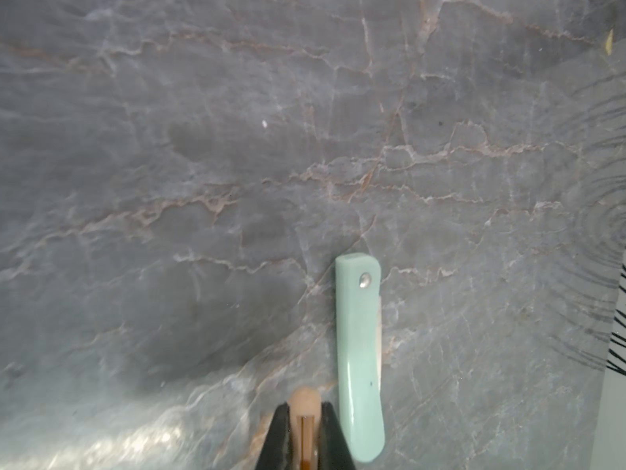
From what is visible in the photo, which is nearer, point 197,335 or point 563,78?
point 197,335

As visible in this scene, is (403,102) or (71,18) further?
(403,102)

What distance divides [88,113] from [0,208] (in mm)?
36

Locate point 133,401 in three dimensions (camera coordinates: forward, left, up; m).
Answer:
(0.094, 0.065, -0.056)

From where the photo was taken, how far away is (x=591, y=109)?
0.686ft

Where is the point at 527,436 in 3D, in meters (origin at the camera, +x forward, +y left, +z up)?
(0.217, -0.170, -0.149)

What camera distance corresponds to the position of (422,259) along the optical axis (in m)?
0.149

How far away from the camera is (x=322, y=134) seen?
0.116 metres

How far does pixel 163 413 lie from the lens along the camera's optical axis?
9.9 cm

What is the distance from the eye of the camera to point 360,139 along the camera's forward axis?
125 mm

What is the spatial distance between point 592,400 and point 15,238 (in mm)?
425

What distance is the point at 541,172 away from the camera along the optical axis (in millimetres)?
190

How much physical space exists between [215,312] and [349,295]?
5.7 centimetres

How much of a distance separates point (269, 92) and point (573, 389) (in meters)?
0.335

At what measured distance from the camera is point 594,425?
268mm

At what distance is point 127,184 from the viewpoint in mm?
87

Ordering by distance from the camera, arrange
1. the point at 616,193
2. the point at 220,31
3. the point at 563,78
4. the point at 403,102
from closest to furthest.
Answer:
1. the point at 220,31
2. the point at 403,102
3. the point at 563,78
4. the point at 616,193

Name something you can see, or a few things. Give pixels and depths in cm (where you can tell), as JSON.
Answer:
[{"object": "teal fruit knife", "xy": [360, 359], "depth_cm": 12.5}, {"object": "pink fruit knife", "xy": [304, 403]}]
